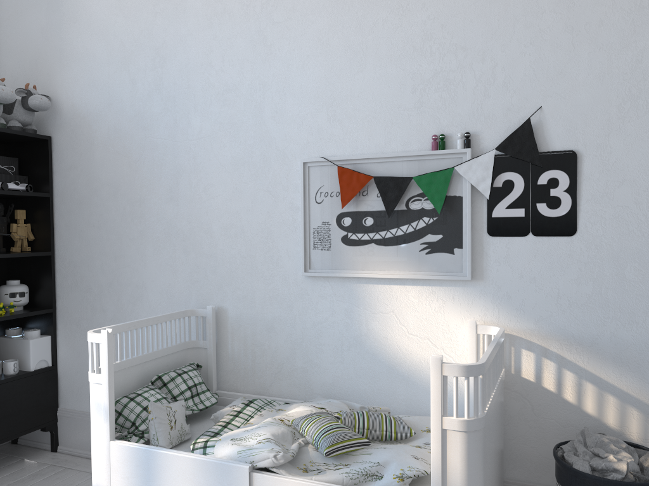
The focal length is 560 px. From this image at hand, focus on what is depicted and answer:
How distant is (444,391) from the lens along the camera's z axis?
151 cm

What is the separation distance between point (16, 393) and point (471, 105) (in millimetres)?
2507

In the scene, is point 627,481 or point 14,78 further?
point 14,78

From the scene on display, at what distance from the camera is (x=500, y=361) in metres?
1.92

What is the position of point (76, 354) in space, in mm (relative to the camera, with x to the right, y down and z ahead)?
(-1300, 558, 2944)

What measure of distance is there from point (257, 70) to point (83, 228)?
4.08 feet

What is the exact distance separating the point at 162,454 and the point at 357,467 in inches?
26.1

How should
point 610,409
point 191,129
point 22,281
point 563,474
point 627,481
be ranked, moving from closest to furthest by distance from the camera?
point 627,481 → point 563,474 → point 610,409 → point 191,129 → point 22,281

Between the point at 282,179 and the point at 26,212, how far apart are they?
154 cm

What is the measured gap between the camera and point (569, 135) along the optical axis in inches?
77.9

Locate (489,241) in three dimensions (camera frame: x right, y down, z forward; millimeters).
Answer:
(617, -23, 2100)

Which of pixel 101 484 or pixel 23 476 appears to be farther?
pixel 23 476

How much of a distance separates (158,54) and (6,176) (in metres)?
1.03

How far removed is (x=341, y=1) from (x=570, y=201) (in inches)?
47.4

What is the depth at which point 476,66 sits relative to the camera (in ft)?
6.87

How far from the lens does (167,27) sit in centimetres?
264

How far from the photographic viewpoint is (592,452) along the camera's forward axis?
5.84 feet

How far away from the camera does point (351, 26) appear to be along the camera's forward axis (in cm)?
228

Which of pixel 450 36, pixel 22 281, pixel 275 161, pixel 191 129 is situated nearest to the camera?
pixel 450 36

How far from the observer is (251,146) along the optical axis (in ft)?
8.16

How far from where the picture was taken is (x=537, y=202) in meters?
2.02

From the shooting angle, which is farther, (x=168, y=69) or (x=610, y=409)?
(x=168, y=69)

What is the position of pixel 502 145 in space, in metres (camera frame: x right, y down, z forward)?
(0.65, -0.37, 2.04)
